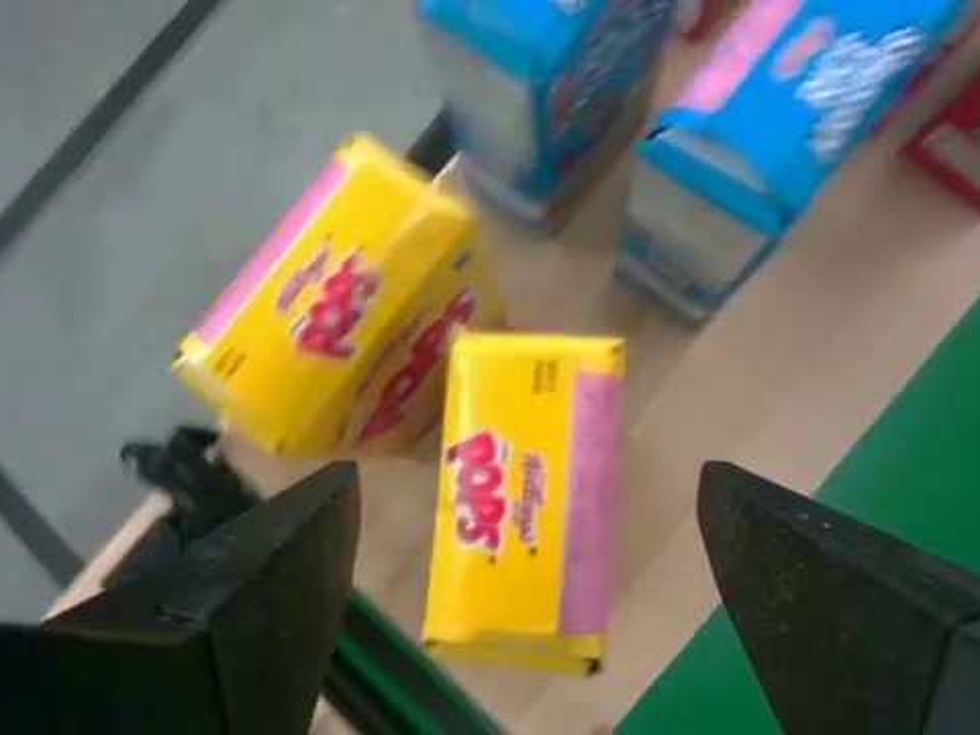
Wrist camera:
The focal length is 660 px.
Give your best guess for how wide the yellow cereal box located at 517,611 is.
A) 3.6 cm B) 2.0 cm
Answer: A
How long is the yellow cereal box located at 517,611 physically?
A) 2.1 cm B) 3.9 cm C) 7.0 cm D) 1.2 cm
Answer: C
